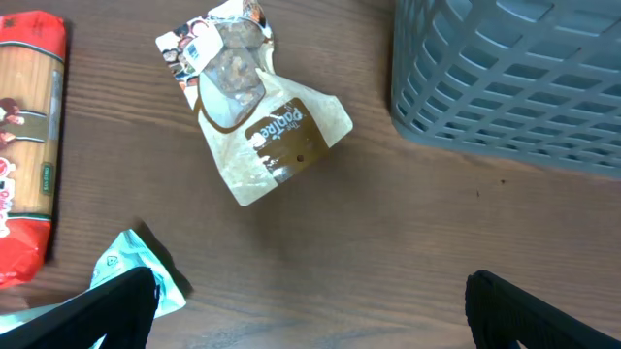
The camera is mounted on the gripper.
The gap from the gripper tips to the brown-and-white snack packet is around 9.7 inches.
